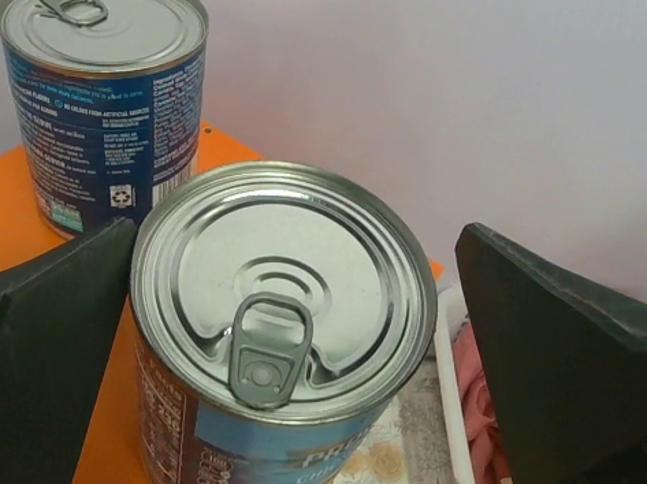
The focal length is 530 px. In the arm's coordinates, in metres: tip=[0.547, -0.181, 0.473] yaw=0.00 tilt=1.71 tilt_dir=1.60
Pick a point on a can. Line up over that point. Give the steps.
Can: at (283, 300)
Spot straight below the gripper: (285, 250)
Gap right in the picture ≈ -0.001 m
Gap up in the picture ≈ -0.018 m
Picture right, in the arm's axes = (cos(yaw), sin(yaw)) = (cos(0.00), sin(0.00)) = (1.000, 0.000)
Picture up, in the arm's axes = (-sin(yaw), cos(yaw)) = (0.000, 1.000)
Move = gap right * picture right + gap up * picture up = -0.001 * (1.000, 0.000) + (-0.018) * (0.000, 1.000) = (-0.001, -0.018) m
Target = tip + move = (0.547, -0.181) + (-0.001, -0.018) = (0.546, -0.199) m
Length of the move = sqrt((-0.001)^2 + (-0.018)^2) = 0.018 m
Lined up to begin with (within 0.02 m)? 0.018 < 0.02, so yes
